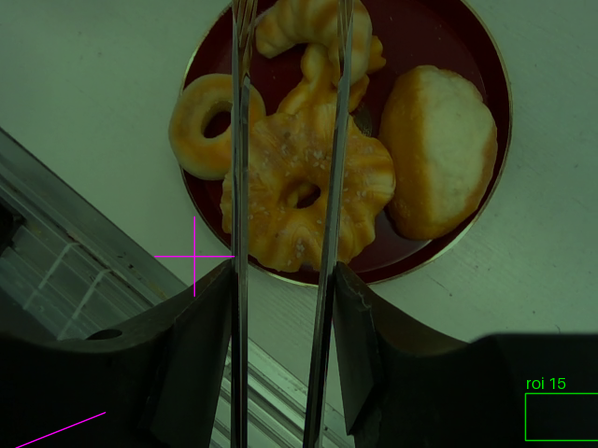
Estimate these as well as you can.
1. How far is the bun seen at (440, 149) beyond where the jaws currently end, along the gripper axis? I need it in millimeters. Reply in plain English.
141 millimeters ahead.
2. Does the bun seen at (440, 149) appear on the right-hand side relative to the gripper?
Yes
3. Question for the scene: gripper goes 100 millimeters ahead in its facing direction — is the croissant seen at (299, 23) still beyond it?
Yes
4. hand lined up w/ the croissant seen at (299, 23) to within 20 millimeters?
Yes
